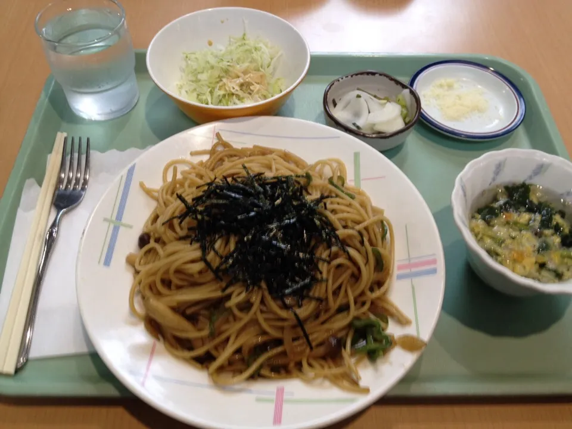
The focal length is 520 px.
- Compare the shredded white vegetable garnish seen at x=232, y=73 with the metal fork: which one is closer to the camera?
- the metal fork
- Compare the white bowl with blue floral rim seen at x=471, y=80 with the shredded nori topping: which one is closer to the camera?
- the shredded nori topping
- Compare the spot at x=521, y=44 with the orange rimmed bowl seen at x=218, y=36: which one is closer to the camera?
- the orange rimmed bowl seen at x=218, y=36
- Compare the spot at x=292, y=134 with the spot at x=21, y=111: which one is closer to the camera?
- the spot at x=292, y=134
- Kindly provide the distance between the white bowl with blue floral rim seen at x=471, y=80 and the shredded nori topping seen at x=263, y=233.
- 0.272 m
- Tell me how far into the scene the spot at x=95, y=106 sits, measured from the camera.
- 0.425 m
